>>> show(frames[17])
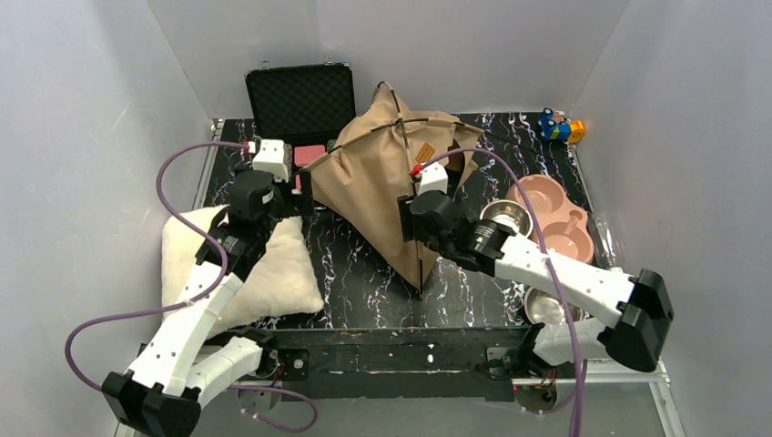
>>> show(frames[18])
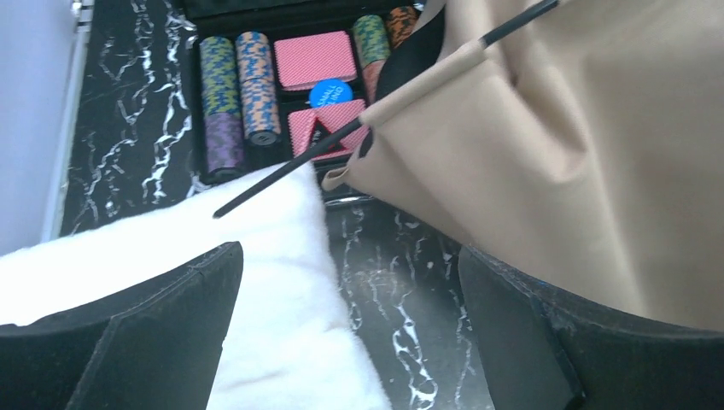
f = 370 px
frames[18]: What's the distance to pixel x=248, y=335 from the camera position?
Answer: approx. 288 mm
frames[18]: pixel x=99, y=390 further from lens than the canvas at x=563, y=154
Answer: no
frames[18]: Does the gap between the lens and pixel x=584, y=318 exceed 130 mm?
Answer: no
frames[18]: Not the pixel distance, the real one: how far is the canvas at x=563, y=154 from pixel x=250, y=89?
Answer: approx. 328 mm
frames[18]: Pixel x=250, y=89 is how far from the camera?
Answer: approx. 415 mm
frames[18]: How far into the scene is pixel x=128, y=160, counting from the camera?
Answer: approx. 438 mm
